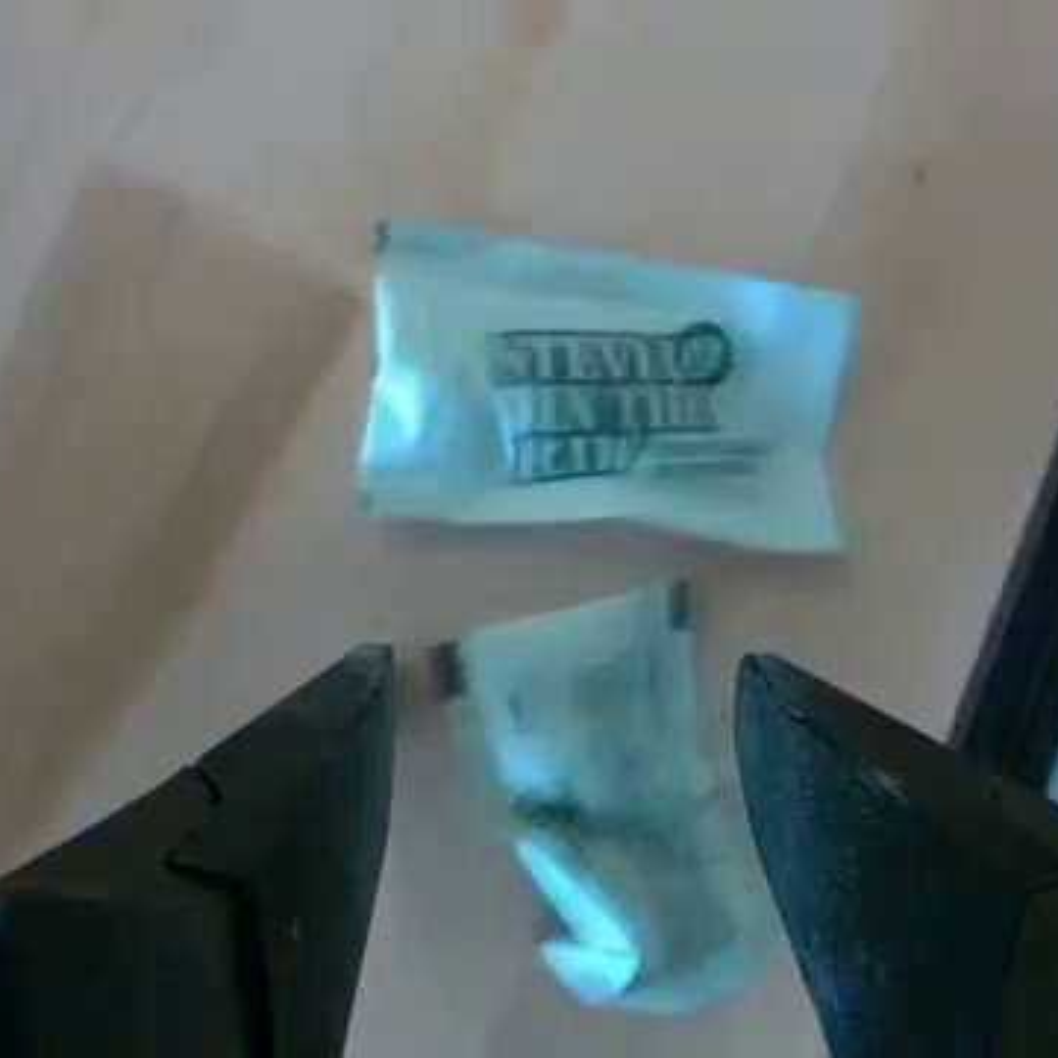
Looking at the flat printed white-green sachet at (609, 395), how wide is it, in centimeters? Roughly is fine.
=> 3 centimeters
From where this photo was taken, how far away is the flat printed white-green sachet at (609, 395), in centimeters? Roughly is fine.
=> 11 centimeters
